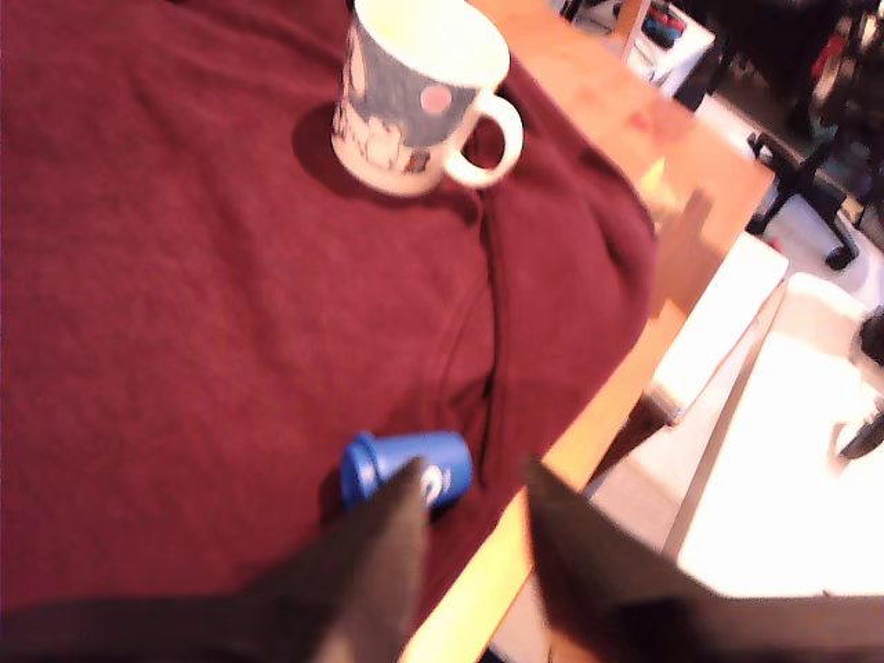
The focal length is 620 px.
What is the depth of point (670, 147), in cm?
53.2
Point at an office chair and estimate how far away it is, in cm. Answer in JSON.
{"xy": [817, 180], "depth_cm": 233.2}
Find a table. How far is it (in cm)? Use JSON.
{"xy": [166, 276], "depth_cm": 26.4}
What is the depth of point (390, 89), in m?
0.304
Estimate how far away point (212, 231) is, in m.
0.287
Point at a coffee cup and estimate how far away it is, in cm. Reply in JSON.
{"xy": [415, 98], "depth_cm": 30.4}
